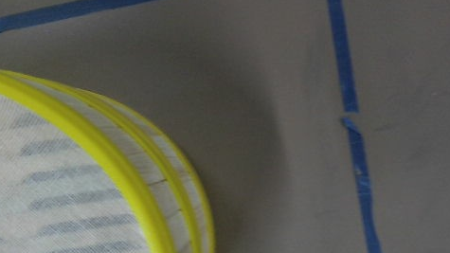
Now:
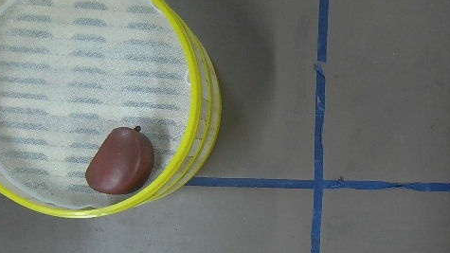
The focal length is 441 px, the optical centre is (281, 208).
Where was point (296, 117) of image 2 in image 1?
[328, 205]
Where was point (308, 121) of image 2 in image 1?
[348, 207]
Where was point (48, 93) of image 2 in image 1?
out of view
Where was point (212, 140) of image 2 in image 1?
out of view
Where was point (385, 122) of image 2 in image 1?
out of view
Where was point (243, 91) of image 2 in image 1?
[240, 183]
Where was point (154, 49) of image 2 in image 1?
[76, 183]
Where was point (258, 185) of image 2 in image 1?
out of view
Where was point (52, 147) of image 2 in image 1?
out of view
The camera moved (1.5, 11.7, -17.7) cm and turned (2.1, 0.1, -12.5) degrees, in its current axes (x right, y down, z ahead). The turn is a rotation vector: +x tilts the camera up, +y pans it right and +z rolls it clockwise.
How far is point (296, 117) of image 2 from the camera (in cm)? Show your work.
In image 1: (328, 205)
Lens distortion: small
Corrected for the turn = (328, 205) rotated by (-2.1, -0.1, 12.5) degrees = (325, 231)
Disparity in y = 231 - 117 = 114 px
Pixels from centre = 231 - 208 = 23 px
Depth = (focal length * move down - pixels from centre * move ahead) / disparity = (441 * 11.7 - 23 * (-17.7)) / 114 = (5159.7 - (-407.1)) / 114 = 5566.8 / 114 = 48.8 cm
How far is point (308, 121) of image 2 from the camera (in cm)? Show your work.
In image 1: (348, 207)
Lens distortion: small
Corrected for the turn = (348, 207) rotated by (-2.1, -0.1, 12.5) degrees = (344, 238)
Disparity in y = 238 - 121 = 117 px
Pixels from centre = 238 - 208 = 30 px
Depth = (focal length * move down - pixels from centre * move ahead) / disparity = (441 * 11.7 - 30 * (-17.7)) / 117 = (5159.7 - (-531)) / 117 = 5690.7 / 117 = 48.6 cm
